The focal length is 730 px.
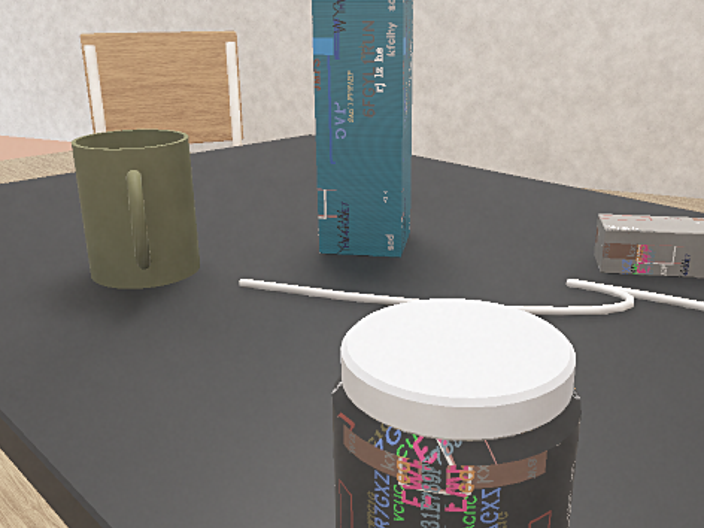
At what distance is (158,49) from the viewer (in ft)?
6.815

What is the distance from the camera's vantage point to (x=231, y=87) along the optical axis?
2168 mm

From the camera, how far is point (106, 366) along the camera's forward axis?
0.443 meters

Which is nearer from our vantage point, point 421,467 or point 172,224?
point 421,467

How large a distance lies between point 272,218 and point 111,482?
1.380 feet

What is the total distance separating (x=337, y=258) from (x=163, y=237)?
14.4 cm

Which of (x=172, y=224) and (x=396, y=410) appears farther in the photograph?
(x=172, y=224)

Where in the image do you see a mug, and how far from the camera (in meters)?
(161, 200), 0.546 meters

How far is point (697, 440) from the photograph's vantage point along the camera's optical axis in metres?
0.357

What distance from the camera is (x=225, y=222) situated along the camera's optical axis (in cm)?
71.8

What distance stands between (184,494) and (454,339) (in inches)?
6.03

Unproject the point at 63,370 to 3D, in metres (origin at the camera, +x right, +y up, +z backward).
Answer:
(-0.169, -0.063, -0.439)

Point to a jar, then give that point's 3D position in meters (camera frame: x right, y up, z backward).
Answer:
[454,467], at (0.031, -0.061, -0.217)

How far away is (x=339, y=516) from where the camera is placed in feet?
0.855

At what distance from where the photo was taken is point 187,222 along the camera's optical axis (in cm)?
57.1

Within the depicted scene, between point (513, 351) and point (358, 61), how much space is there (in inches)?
14.87

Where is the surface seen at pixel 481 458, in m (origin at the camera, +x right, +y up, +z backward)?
(0.039, -0.058, -0.218)

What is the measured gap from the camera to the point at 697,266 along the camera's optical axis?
1.836 feet
